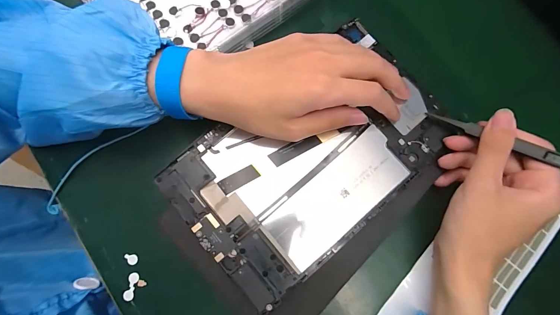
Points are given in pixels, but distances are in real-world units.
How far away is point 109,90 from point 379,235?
244 millimetres

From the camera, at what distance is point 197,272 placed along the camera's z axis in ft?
0.862

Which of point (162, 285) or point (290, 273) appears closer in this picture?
point (290, 273)

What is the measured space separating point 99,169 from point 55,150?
0.155 feet

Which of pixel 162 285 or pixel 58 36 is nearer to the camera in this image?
pixel 58 36

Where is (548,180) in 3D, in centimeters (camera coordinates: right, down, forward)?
(19.4, 1.7, 20.7)

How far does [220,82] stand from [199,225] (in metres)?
0.119

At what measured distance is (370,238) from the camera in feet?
0.831

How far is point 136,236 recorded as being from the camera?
10.77 inches

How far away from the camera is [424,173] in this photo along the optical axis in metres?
0.257

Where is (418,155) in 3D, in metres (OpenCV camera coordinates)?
(0.123, -0.001, 0.258)

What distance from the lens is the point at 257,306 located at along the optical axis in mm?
235

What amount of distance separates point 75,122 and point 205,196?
0.112 metres

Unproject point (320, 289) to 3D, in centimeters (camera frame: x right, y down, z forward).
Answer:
(3.4, 11.0, 24.1)

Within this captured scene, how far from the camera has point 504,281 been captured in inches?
10.23

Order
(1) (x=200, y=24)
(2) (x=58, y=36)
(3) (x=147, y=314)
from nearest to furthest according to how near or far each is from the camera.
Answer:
(2) (x=58, y=36) → (3) (x=147, y=314) → (1) (x=200, y=24)

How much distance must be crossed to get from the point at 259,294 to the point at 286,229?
0.185ft

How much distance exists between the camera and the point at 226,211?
0.823ft

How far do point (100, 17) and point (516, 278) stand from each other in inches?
16.07

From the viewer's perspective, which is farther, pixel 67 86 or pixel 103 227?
pixel 103 227

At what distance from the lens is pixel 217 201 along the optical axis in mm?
254

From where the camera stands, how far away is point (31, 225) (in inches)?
11.69

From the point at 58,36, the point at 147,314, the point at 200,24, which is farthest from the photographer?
the point at 200,24
